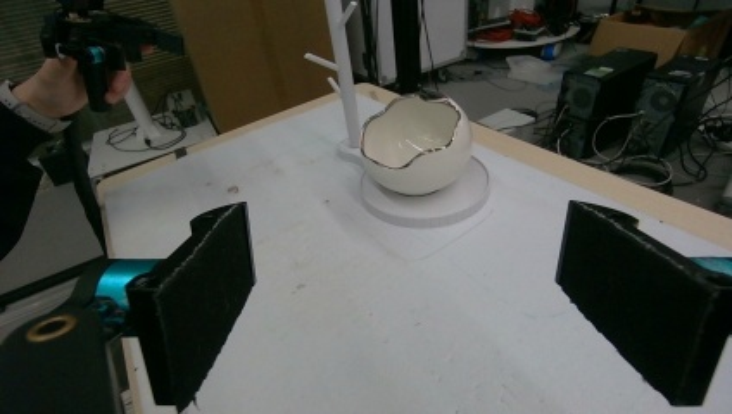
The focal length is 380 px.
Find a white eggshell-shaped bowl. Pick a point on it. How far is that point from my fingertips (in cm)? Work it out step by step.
Where the fingertips would meet: at (395, 228), depth ≈ 11.2 cm
White eggshell-shaped bowl: at (418, 133), depth ≈ 49.0 cm
Ahead = object depth - fingertip depth = 49.0 - 11.2 = 37.8 cm
Right of the fingertips ≈ 6.0 cm
Down from the fingertips ≈ -10.2 cm
Straight-line distance = √(ahead² + right² + down²) = √(37.8² + 6.0² + (-10.2)²) = 39.6 cm
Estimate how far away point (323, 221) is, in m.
0.467
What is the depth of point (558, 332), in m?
0.309
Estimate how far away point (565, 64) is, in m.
2.515
